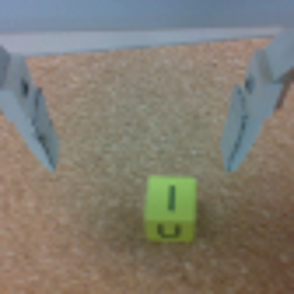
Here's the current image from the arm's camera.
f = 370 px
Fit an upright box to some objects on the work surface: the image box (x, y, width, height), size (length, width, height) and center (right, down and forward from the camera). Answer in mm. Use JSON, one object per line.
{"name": "yellow-green letter cube", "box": [144, 175, 52, 67], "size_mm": [58, 37, 36], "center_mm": [16, 37, 271]}

